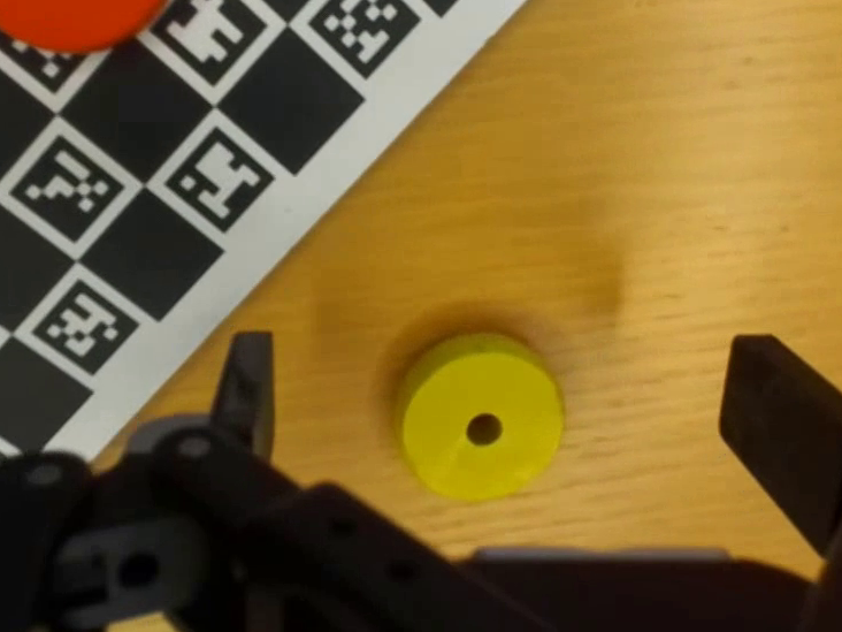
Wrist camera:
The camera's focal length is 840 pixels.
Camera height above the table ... 16.6 centimetres
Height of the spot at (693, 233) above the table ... 0.0 centimetres
